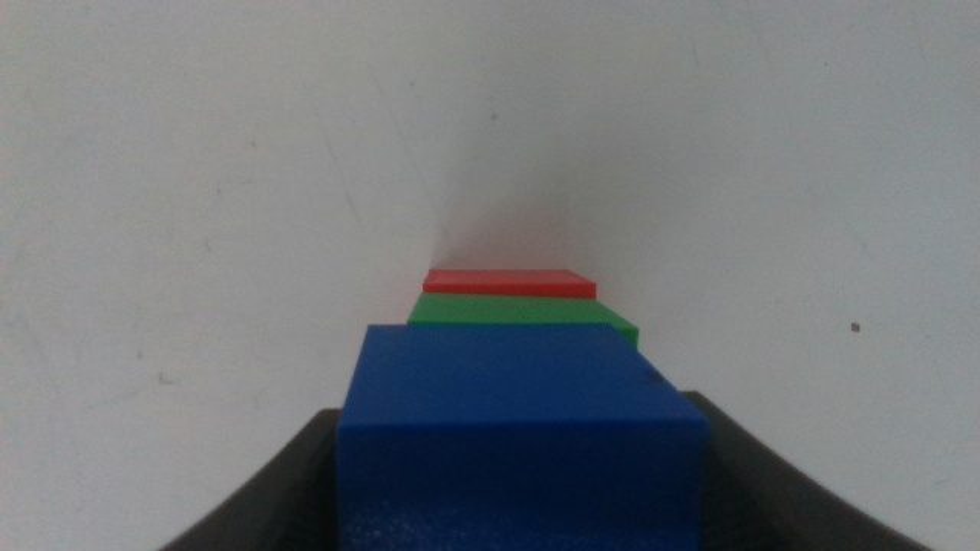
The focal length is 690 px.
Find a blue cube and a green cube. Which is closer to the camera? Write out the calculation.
Blue cube: at (522, 436), depth ≈ 10.5 cm
Green cube: at (440, 308), depth ≈ 20.1 cm
Compare the depths: 10.5 < 20.1
Closer to the camera: blue cube
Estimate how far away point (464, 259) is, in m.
0.245
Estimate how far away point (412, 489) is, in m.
0.103
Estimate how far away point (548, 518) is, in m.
0.106
